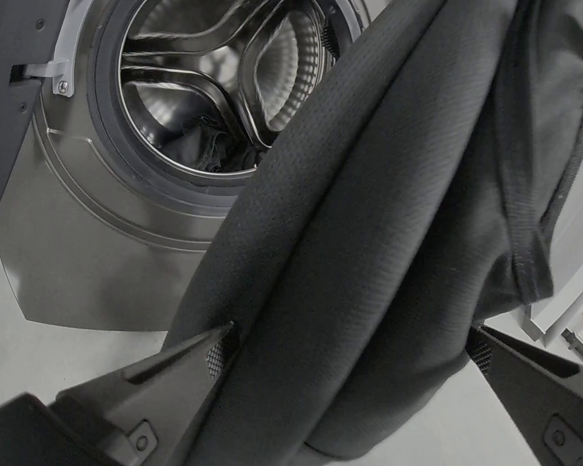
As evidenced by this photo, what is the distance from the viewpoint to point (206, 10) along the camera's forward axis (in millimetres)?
342

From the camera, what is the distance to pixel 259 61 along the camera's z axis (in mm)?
442

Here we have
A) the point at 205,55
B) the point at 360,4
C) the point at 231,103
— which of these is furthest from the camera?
the point at 231,103

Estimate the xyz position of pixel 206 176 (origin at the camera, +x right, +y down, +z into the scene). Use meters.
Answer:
(-0.128, -0.080, 0.341)

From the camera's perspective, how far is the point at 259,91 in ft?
1.601

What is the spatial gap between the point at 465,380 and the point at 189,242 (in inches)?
36.35

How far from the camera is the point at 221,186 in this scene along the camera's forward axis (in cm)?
33.9

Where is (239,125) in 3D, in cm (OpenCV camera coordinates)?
(-13.1, -24.8, 52.3)

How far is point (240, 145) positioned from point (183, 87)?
0.181 meters

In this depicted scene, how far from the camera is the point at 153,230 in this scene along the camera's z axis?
300 mm

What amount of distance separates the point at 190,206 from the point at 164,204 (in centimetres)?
3.2

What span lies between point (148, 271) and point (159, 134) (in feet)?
1.030

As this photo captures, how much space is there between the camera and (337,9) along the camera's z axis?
195mm

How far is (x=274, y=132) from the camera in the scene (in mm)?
585

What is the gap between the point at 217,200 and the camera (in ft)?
1.022

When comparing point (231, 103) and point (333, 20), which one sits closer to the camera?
point (333, 20)

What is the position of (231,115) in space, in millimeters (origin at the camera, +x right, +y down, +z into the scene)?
(-144, -262, 499)

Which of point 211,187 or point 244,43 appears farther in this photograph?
point 244,43

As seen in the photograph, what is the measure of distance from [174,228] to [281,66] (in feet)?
1.429

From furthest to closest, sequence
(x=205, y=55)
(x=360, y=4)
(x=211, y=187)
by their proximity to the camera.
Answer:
(x=205, y=55), (x=211, y=187), (x=360, y=4)

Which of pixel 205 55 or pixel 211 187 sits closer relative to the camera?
pixel 211 187

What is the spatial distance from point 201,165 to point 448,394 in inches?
34.68

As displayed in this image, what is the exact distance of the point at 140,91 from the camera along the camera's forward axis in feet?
1.348
